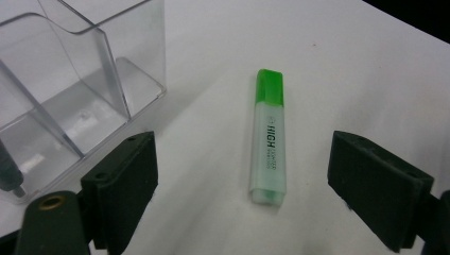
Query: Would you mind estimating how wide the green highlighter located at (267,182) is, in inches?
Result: About 0.9 inches.
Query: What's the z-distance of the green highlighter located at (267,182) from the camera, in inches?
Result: About 6.2 inches.
